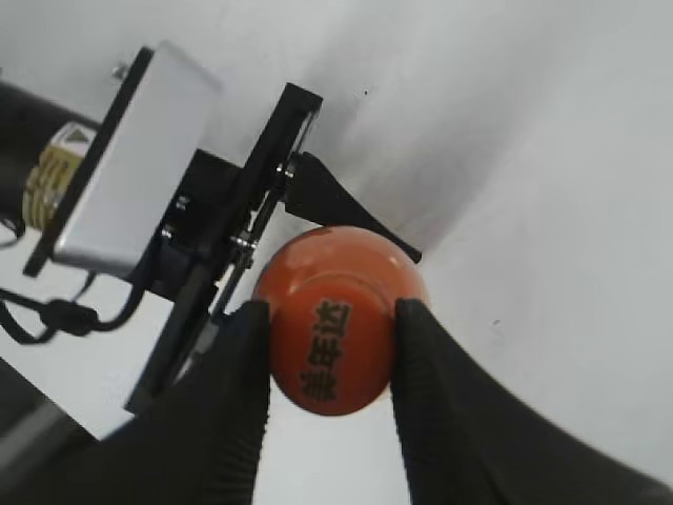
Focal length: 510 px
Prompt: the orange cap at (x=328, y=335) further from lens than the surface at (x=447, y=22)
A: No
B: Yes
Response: A

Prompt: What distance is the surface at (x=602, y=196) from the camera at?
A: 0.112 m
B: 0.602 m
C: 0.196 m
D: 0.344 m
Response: D

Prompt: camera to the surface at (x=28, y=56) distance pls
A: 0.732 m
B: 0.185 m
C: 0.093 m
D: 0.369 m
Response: D

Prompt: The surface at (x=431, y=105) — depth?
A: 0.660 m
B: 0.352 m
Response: B

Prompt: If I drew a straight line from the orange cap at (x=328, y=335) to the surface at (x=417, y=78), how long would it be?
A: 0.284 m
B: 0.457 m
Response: A

